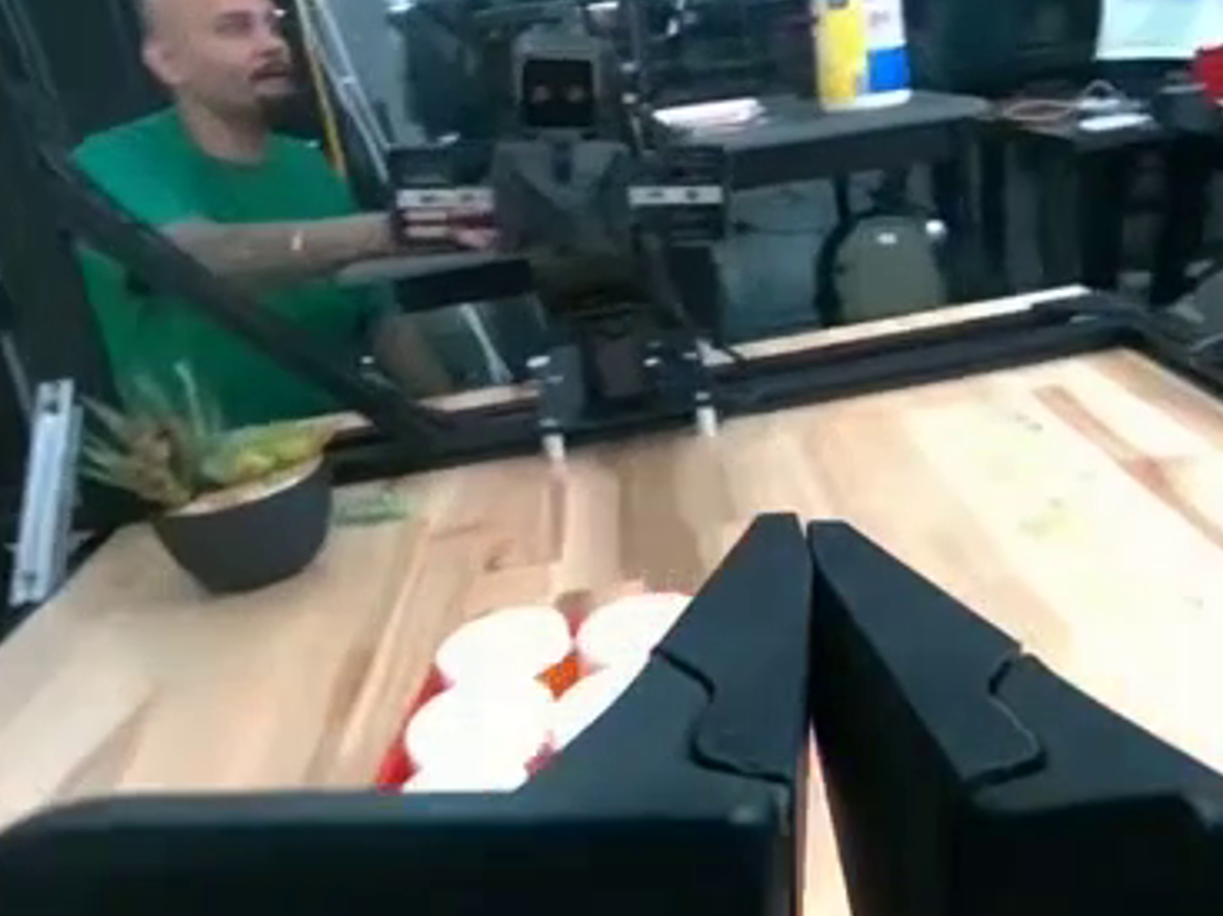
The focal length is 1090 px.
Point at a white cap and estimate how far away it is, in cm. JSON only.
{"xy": [478, 721], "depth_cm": 33.2}
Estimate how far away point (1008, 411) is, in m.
0.700
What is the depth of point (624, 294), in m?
0.748
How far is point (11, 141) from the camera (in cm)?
66.0
